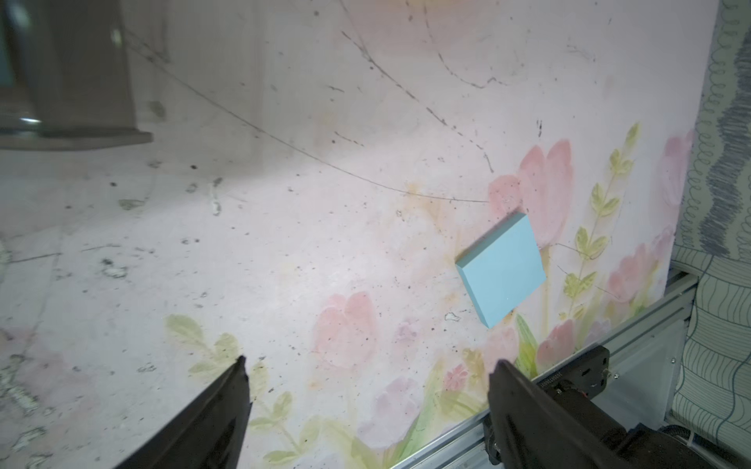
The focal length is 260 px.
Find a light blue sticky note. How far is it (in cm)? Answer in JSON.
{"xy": [502, 272], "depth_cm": 24.3}
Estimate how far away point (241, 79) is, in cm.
14.8
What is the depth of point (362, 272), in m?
0.204
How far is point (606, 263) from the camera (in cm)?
31.4
